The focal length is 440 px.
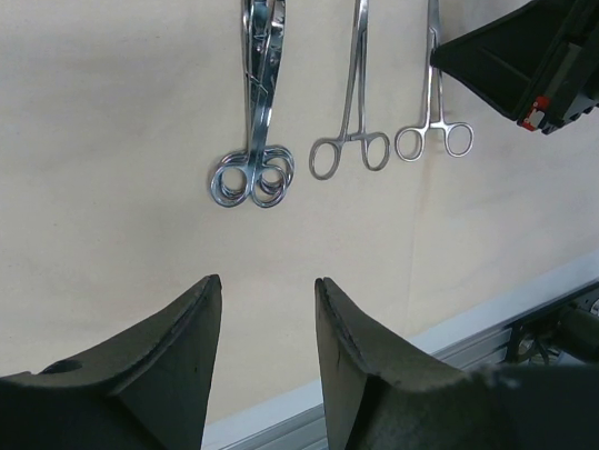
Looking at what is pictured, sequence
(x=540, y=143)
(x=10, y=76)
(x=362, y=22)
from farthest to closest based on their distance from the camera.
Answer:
(x=540, y=143) → (x=362, y=22) → (x=10, y=76)

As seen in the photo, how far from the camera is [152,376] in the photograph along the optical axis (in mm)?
72

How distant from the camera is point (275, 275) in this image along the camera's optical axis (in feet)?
1.028

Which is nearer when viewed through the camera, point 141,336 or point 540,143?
point 141,336

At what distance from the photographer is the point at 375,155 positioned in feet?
1.069

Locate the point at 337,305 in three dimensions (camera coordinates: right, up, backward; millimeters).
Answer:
(10, -21, -114)

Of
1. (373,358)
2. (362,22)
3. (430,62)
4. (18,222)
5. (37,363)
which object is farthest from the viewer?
(430,62)

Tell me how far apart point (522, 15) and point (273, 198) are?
180 mm

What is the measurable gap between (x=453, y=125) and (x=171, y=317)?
1.027 feet

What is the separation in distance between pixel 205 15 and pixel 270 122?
0.233 feet

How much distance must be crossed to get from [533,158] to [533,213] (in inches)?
2.63

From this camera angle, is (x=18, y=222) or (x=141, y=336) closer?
(x=141, y=336)

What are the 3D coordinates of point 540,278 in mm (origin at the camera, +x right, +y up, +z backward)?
(289, -64, -529)

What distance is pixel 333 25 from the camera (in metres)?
0.272

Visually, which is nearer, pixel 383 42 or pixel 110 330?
pixel 110 330

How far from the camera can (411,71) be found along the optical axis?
0.316 meters

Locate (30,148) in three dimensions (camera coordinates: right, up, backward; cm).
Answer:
(-13.2, 3.8, -20.8)

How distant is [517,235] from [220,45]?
37.0 centimetres

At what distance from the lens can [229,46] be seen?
243 millimetres

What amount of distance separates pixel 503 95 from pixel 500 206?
182 millimetres

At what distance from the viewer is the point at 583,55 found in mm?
222

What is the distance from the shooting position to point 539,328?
55.8cm

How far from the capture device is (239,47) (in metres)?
0.246
